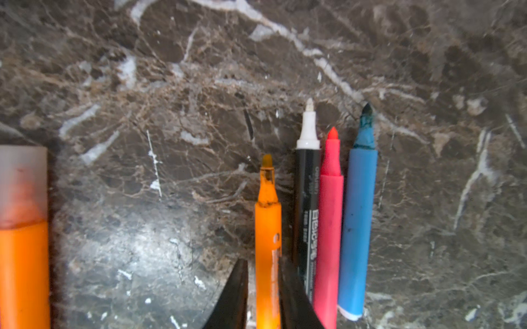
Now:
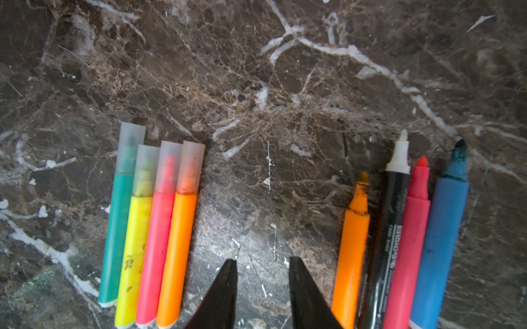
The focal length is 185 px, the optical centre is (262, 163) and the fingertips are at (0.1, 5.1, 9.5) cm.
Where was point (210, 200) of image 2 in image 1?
[74, 226]
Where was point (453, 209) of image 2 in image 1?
[366, 181]
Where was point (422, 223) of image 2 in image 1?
[338, 202]
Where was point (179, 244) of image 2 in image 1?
[20, 302]
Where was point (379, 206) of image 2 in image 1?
[294, 191]
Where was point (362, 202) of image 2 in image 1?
[265, 191]
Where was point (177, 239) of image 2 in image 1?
[16, 296]
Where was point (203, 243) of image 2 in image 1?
[75, 287]
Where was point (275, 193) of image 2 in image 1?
[169, 199]
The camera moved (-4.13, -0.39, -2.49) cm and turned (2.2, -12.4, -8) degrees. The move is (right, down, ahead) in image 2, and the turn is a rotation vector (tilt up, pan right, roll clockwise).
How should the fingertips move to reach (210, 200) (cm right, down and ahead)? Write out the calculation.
Match in image 1: (74, 226)
Lens distortion: small
Without the rotation = (74, 226) rotated by (-2.2, 12.4, 8) degrees = (134, 203)
Parallax in x = 134 - 210 = -76 px
Pixels from centre = 134 - 262 = -128 px
Depth = (focal length * move right - pixels from centre * move ahead) / parallax = (185 * (-4.13) - (-128) * (-2.49)) / (-76) = (-764.05 - 318.72) / (-76) = -1082.77 / (-76) = 14.2 cm
Right of the camera = (x - centre x) * depth / focal length = (210 - 262) * 14.2 / 185 = -4.0 cm
Down from the camera = (y - centre y) * depth / focal length = (200 - 163) * 14.2 / 185 = 2.8 cm
From the fingertips = (right, down, depth) - fingertips = (-4.0, 2.8, 14.2) - (0.1, 5.1, 9.5) = (-4.1, -2.3, 4.7) cm
Would the fingertips close on that exact spot? no
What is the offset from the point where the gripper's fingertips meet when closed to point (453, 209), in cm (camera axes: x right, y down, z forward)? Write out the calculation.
Match in image 1: (366, 181)
Lens distortion: small
Without the rotation = (366, 181) rotated by (-2.2, 12.4, 8) degrees = (423, 212)
Parallax in x = 423 - 453 = -30 px
Pixels from centre = 423 - 262 = 161 px
Depth = (focal length * move right - pixels from centre * move ahead) / parallax = (185 * (-4.13) - 161 * (-2.49)) / (-30) = (-764.05 - (-400.89)) / (-30) = -363.16 / (-30) = 12.1 cm
Right of the camera ≈ 12.5 cm
Down from the camera ≈ 2.8 cm
From the fingertips = (right, down, depth) - fingertips = (12.5, 2.8, 12.1) - (0.1, 5.1, 9.5) = (12.4, -2.3, 2.6) cm
Would the fingertips close on that exact spot? no
